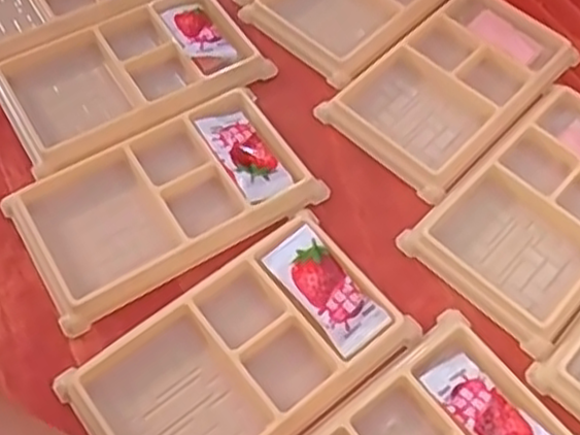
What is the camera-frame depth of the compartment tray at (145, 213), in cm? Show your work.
Edges: (37, 269), (287, 144)
Real size across the view ≈ 13.4 cm
Apparent size = √((287 - 37)² + (269 - 144)²) = 280 px
Focal length ≈ 750 px
Depth = focal length · real size / apparent size = 750 · 13.4 / 280 = 35.9 cm
